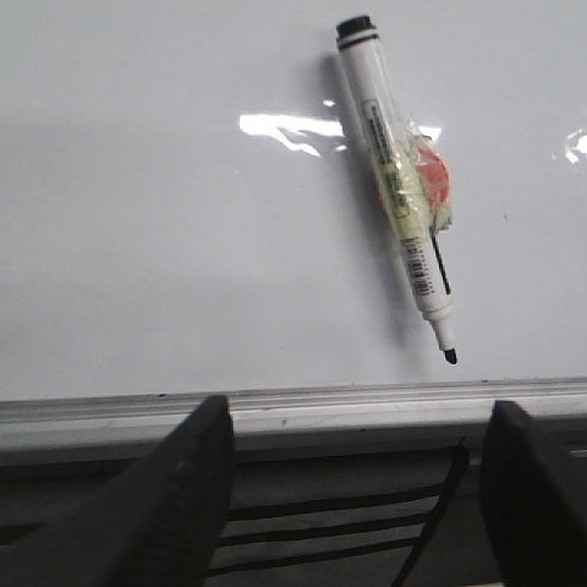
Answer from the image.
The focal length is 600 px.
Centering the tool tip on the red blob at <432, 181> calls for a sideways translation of 0.029m to the right.
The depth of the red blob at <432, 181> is 0.232m.
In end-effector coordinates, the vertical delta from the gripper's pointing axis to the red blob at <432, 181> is 0.022m up.
